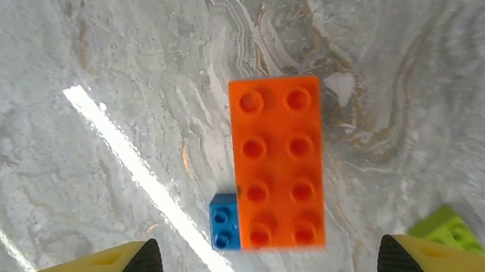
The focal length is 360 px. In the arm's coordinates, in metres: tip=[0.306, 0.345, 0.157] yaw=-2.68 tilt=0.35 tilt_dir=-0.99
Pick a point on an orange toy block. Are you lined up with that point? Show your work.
Orange toy block: pixel (275, 163)
Going straight down, the gripper lands at: (272, 209)
Gap right in the picture: about 0.002 m
Gap up in the picture: about 0.017 m
Picture right, in the arm's axes = (cos(yaw), sin(yaw)) = (cos(-2.68), sin(-2.68)) = (-0.895, -0.445)
Picture up, in the arm's axes = (-sin(yaw), cos(yaw)) = (0.445, -0.895)
Move = gap right * picture right + gap up * picture up = 0.002 * (-0.895, -0.445) + 0.017 * (0.445, -0.895) = (0.006, -0.016) m
New position = tip + move = (0.306, 0.345) + (0.006, -0.016) = (0.312, 0.329) m
Length of the move = sqrt(0.006^2 + (-0.016)^2) = 0.017 m
Lined up (within 0.02 m)? 0.017 < 0.02, so yes
